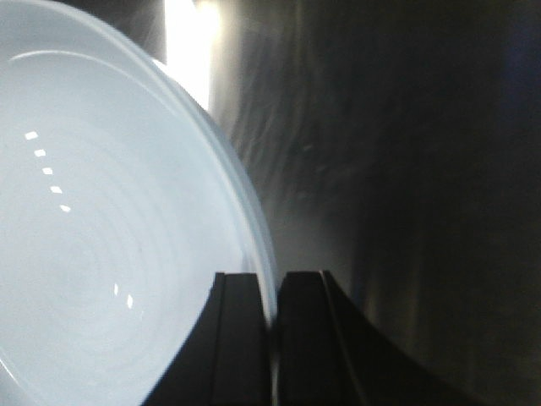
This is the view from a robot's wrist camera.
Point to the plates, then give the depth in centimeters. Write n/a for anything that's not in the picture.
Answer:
column 111, row 238, 15.2 centimeters
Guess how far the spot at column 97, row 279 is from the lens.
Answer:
15.5 centimeters
